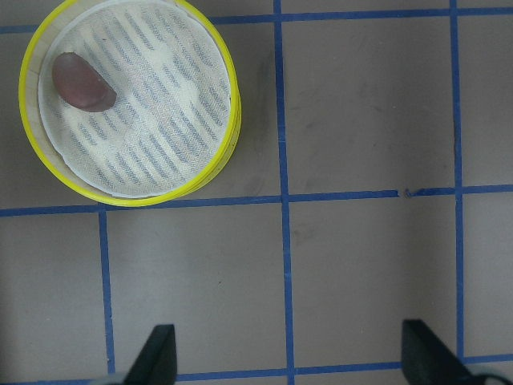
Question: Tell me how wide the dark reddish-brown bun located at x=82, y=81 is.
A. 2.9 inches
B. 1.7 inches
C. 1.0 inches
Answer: B

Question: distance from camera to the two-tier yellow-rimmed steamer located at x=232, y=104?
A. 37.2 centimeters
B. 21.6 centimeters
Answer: A

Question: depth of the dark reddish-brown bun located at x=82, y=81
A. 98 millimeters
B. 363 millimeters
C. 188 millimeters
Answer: B

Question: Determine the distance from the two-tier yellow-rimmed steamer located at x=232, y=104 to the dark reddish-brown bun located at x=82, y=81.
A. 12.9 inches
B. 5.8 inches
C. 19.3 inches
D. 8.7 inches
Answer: B

